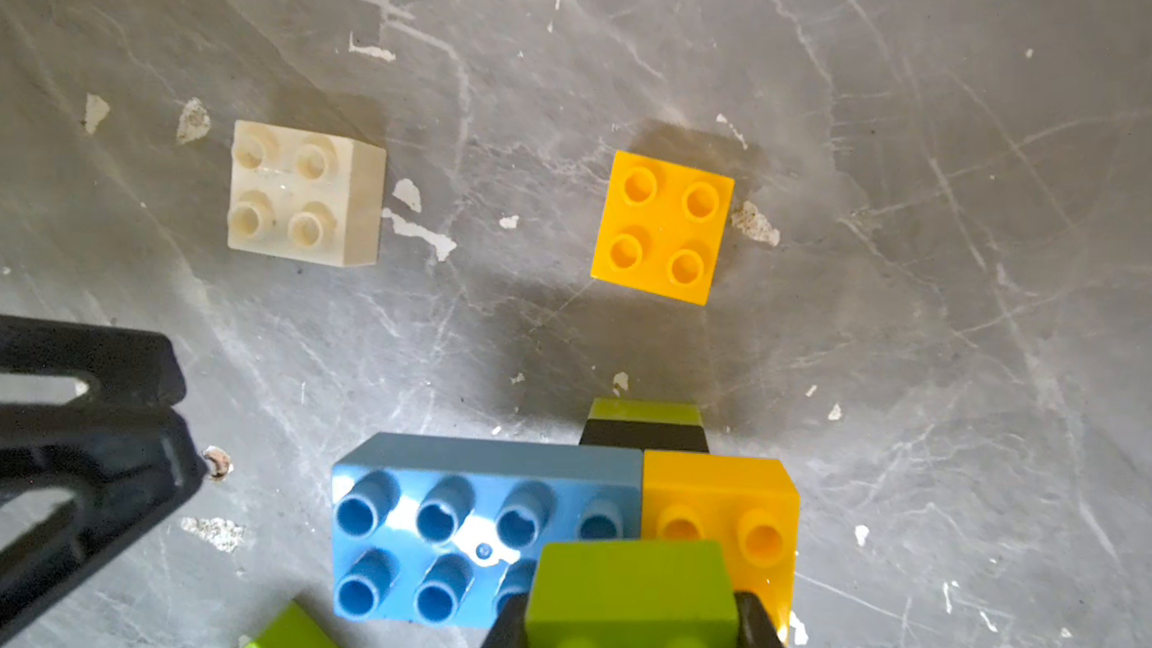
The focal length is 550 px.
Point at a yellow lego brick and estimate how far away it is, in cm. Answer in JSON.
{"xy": [663, 225], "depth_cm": 14.5}
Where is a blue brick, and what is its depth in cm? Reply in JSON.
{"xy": [449, 512], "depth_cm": 11.4}
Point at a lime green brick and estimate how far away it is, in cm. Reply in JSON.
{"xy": [630, 622], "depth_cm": 7.6}
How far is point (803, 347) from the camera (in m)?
0.165
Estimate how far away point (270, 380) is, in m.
0.172
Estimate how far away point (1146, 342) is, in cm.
16.2
